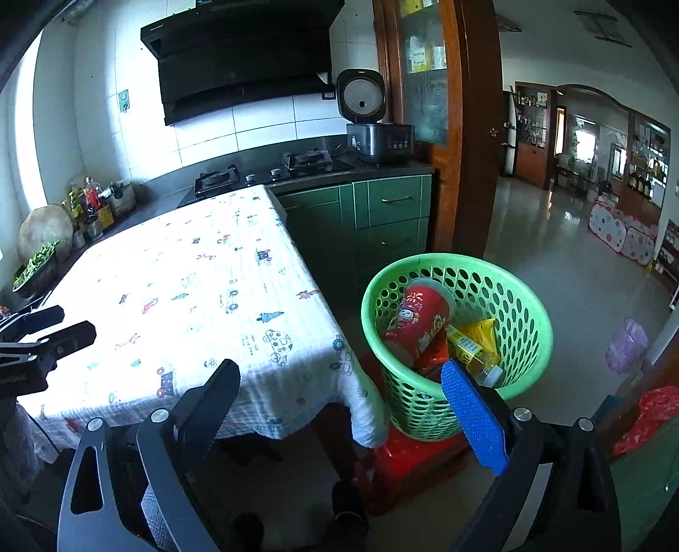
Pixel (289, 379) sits 264 millimetres from the camera.
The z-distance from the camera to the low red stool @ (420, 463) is 374 millimetres.
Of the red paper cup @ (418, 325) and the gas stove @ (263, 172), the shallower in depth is the red paper cup.
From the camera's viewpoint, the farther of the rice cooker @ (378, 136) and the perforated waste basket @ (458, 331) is the rice cooker.
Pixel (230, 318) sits 309 millimetres from the camera.
